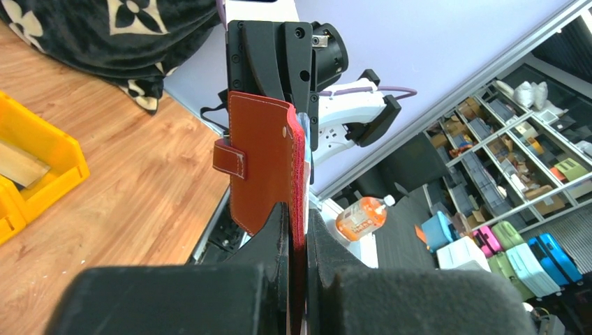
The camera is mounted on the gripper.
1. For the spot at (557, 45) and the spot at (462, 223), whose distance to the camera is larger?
The spot at (557, 45).
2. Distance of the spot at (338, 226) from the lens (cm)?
Roughly 99 centimetres.
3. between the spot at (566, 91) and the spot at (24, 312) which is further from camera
The spot at (566, 91).
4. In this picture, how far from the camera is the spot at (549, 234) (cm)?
Roughly 348 centimetres.
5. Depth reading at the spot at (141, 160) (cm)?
Roughly 63 centimetres.
